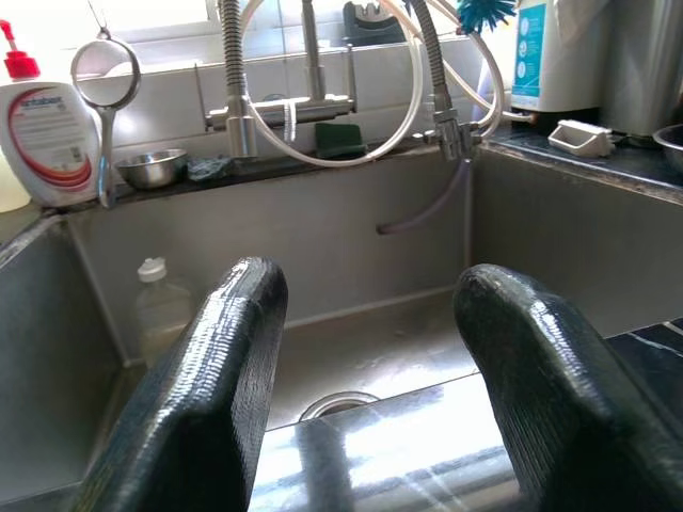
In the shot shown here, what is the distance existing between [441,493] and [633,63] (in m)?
0.50

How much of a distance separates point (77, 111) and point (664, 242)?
591mm

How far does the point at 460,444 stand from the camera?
13.7 cm

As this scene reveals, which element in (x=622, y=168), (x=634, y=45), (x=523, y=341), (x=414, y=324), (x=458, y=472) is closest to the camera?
(x=523, y=341)

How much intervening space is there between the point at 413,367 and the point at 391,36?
456mm

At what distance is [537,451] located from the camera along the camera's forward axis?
0.07 meters

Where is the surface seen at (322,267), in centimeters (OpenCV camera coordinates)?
(-3.1, 1.8, 60.8)

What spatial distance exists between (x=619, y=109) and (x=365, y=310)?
1.344ft

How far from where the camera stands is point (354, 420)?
5.94 inches

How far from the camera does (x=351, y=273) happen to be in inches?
24.49

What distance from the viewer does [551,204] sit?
1.510 feet

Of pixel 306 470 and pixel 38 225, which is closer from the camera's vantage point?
pixel 306 470

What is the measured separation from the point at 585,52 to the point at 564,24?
4.5 centimetres

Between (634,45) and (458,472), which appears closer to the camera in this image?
(458,472)

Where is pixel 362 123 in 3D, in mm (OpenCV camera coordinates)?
(25, -182, 595)

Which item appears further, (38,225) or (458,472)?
(38,225)

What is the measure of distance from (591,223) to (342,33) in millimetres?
425

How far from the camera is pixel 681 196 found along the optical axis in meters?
0.33

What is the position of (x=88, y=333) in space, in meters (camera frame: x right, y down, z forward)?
(-0.294, 0.091, 0.487)

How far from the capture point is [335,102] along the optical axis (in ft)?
1.79

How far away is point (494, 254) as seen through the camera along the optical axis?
0.58 metres

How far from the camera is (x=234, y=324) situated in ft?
0.22

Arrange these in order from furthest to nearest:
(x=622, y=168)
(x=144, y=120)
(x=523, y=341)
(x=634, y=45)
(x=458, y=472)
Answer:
(x=144, y=120) > (x=634, y=45) > (x=622, y=168) > (x=458, y=472) > (x=523, y=341)
